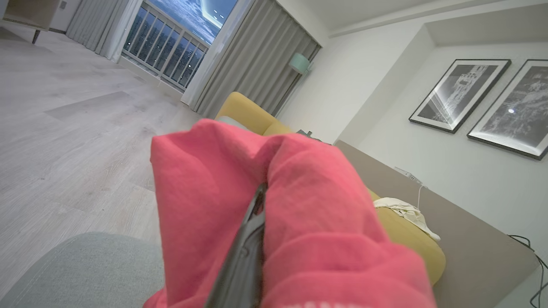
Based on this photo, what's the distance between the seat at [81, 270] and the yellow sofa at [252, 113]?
8.7 ft

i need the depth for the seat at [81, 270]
1.0 ft

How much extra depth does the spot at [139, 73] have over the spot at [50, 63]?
4.9 ft

